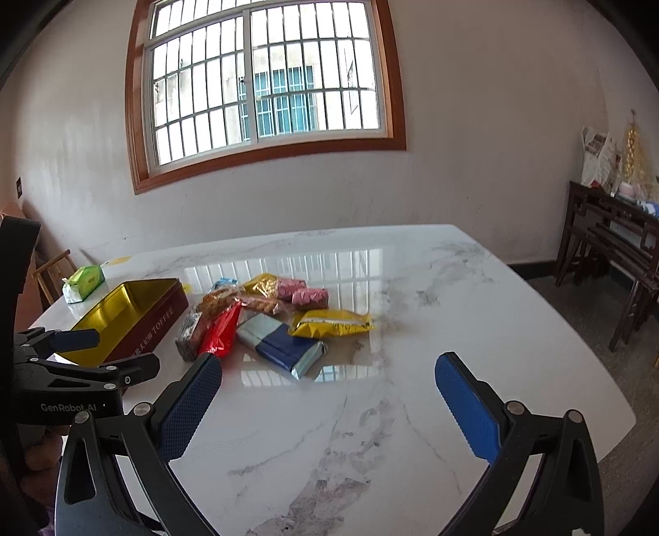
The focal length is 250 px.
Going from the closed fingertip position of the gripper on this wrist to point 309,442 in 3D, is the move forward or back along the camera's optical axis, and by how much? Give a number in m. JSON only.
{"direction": "forward", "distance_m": 0.058}

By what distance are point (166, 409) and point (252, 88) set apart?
147.1 centimetres

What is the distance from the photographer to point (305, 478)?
156 mm

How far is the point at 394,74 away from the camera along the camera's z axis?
2.989ft

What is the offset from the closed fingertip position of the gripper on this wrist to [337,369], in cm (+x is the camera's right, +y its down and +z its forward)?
(0.9, 5.9, 13.4)

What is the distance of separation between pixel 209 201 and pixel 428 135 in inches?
46.78

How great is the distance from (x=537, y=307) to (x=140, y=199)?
1.740m

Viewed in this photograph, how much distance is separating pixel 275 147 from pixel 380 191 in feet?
1.851

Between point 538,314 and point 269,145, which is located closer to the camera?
point 538,314

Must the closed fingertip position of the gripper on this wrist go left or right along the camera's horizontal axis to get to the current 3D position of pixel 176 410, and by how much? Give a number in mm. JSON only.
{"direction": "left", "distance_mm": 52}

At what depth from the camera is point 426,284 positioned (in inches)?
15.84

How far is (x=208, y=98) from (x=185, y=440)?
5.478 feet

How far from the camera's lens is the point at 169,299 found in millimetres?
346

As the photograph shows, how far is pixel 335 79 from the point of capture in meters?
1.101

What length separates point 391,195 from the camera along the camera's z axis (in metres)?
1.220

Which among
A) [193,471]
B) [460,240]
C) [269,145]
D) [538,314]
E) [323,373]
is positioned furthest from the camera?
[269,145]

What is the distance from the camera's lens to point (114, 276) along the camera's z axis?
582mm

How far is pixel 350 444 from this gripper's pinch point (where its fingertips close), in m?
0.117

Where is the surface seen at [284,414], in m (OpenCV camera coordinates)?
(-0.041, 0.127, 0.214)

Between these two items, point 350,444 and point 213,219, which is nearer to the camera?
point 350,444

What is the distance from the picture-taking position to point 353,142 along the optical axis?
3.568ft

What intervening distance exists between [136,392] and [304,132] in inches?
53.68

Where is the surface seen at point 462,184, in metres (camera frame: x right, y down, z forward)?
(0.742, -0.531, 1.191)

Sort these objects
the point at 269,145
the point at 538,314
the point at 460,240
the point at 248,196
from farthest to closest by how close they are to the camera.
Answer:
1. the point at 248,196
2. the point at 269,145
3. the point at 460,240
4. the point at 538,314

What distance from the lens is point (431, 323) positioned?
0.314 metres

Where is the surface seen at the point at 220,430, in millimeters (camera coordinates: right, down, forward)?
(-103, 143, 196)

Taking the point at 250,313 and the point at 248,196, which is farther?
the point at 248,196
